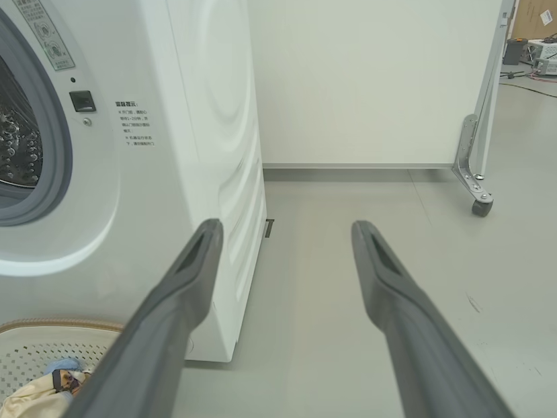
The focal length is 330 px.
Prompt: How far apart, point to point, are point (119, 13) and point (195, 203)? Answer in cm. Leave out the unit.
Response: 20.2

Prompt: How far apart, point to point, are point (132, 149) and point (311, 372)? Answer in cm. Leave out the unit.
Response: 45.5

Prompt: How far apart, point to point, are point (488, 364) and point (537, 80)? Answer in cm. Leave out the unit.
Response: 225.7

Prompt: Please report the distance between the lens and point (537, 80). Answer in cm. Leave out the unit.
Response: 204.9

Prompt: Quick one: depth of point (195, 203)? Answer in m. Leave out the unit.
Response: 0.385

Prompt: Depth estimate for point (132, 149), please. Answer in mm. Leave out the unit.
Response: 331

